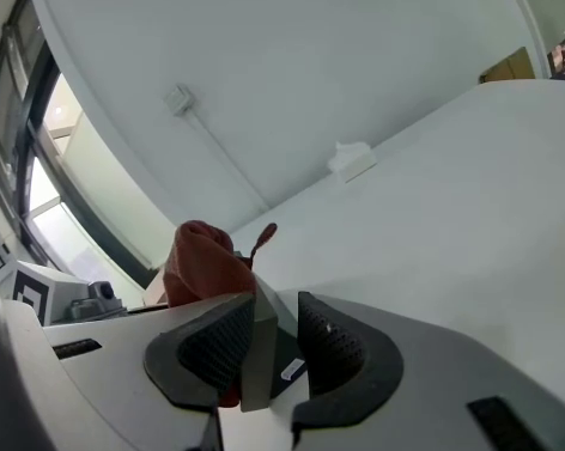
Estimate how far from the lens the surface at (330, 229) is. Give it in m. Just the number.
0.339
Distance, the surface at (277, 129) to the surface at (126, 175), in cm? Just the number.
111.2
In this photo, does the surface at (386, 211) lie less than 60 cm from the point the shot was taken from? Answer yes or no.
Yes.
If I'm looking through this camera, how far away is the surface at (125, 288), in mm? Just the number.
2020
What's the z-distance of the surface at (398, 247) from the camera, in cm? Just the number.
21.5
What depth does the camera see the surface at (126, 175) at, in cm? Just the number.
93.8
